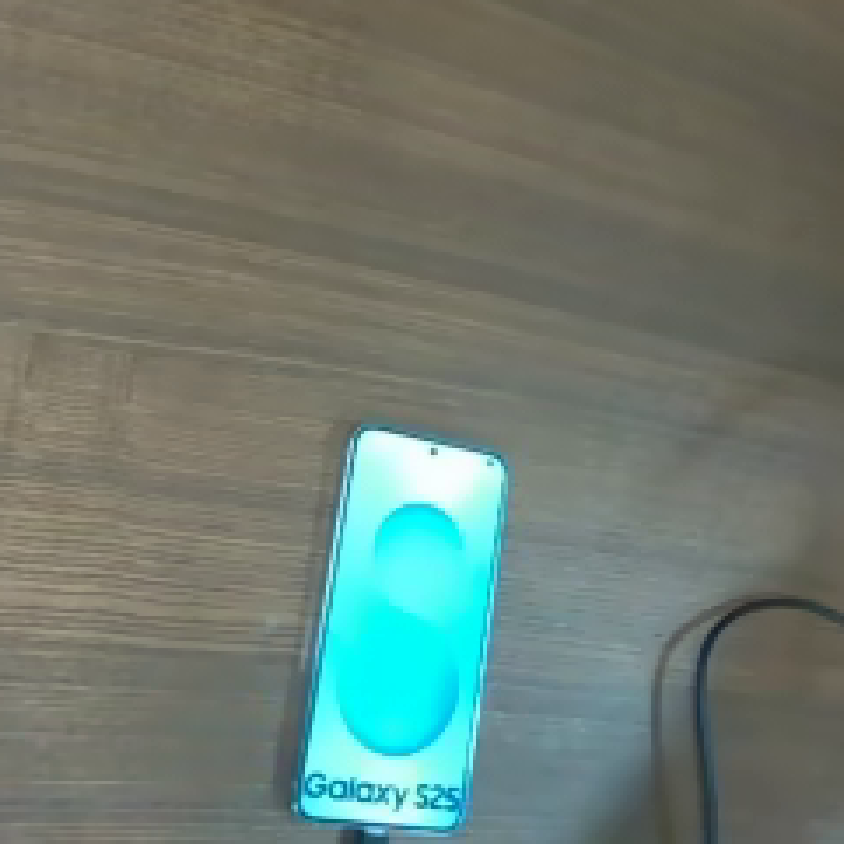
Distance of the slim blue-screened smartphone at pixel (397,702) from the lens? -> About 42.8 cm.
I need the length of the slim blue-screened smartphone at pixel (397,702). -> It measures roughly 14.4 cm.
